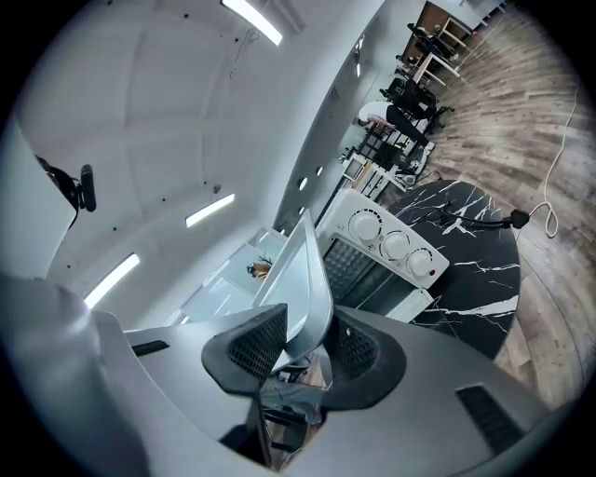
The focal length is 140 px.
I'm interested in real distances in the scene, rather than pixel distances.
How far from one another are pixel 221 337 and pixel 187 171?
3403 mm

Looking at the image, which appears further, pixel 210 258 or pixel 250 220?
pixel 250 220

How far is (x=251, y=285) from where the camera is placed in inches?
116.75

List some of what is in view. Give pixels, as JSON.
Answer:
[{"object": "black marbled worktop", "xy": [466, 252]}]

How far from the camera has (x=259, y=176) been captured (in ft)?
11.73

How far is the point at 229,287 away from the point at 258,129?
361.3 centimetres

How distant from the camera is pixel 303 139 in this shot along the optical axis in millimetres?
2733

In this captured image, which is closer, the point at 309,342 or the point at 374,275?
the point at 309,342

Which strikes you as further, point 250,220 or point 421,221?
point 250,220

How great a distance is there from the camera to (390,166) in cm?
247.0

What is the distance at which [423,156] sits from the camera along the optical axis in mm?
1447

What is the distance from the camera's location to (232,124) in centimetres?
225.7

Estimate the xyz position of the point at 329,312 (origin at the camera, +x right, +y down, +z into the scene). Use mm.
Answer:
(17, 50, 88)

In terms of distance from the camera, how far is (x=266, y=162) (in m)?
3.29

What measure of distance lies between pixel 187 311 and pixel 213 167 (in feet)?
10.30

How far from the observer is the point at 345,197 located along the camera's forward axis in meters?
0.20

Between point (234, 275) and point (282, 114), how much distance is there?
379.2cm

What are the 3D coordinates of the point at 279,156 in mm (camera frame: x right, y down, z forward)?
(-589, -1997, 3106)
